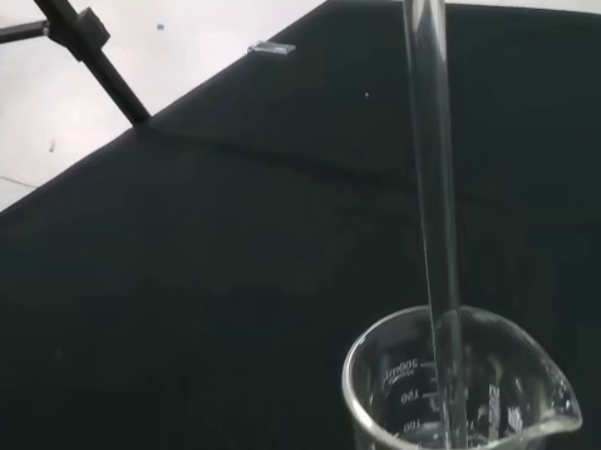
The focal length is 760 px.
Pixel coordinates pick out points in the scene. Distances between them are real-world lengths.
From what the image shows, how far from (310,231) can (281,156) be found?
105mm

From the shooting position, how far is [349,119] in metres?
0.621

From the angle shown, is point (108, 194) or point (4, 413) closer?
point (4, 413)

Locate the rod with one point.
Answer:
[432,177]

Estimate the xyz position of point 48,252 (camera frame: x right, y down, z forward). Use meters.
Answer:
(-0.169, 0.019, 0.513)

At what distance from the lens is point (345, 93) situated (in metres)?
0.661

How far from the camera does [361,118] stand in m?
0.620

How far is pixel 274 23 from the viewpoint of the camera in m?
2.900

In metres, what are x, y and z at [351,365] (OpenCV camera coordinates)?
(0.017, 0.047, 0.256)

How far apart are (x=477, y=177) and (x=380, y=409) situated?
11.21 inches

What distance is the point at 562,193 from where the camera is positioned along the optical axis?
501 mm

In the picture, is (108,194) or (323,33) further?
(323,33)

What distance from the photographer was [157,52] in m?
2.805

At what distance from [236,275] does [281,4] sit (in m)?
2.739

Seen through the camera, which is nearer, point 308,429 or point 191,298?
point 308,429

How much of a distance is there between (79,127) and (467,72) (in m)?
1.945

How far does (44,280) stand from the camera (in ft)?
1.598

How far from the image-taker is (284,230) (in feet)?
1.650
